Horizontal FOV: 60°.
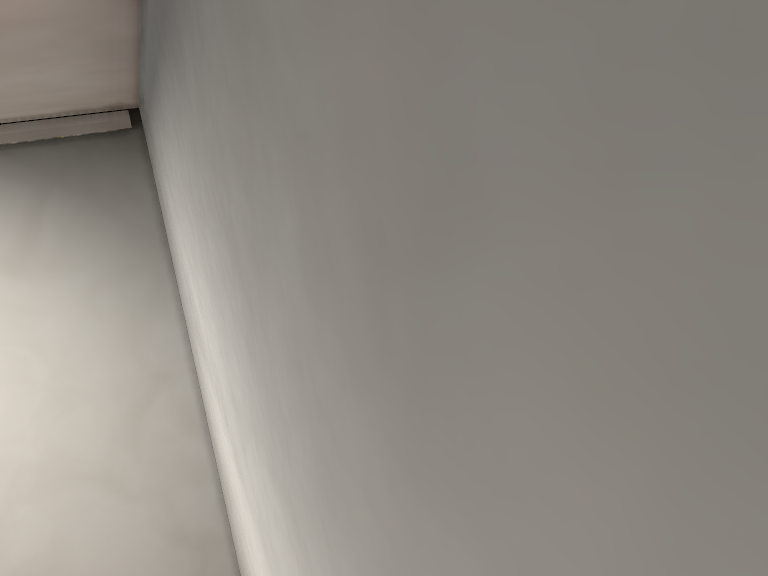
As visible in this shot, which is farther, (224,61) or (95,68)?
(95,68)

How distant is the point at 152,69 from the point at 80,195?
161.2 cm

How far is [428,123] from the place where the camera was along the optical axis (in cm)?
24.5

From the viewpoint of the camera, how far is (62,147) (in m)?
2.959

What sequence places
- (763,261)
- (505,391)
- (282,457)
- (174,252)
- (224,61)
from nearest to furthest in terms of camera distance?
(763,261), (505,391), (224,61), (282,457), (174,252)

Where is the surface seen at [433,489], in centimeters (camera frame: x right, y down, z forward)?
(2.4, 9.9, 32.5)

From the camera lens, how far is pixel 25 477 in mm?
3064

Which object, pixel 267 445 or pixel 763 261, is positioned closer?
pixel 763 261

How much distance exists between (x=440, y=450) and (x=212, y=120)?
2.005 ft

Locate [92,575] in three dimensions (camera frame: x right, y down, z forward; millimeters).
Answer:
(-1424, 1405, 3220)

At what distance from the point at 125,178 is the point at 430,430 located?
3.068 meters

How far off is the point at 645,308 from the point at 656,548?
0.065m

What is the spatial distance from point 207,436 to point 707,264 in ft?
11.245

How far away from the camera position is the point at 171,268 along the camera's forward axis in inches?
125.31

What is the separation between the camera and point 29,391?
9.933ft

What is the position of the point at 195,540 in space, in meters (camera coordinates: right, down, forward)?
(-0.966, 1.294, 3.378)

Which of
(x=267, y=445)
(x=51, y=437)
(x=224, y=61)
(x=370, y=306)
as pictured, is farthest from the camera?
(x=51, y=437)

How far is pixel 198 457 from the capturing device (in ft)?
10.940

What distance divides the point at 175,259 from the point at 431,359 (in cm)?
265.3

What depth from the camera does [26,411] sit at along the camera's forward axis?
303.3cm

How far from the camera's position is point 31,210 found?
294.5 cm

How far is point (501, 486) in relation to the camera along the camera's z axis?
0.251 m

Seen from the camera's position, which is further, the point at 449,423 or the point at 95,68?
the point at 95,68
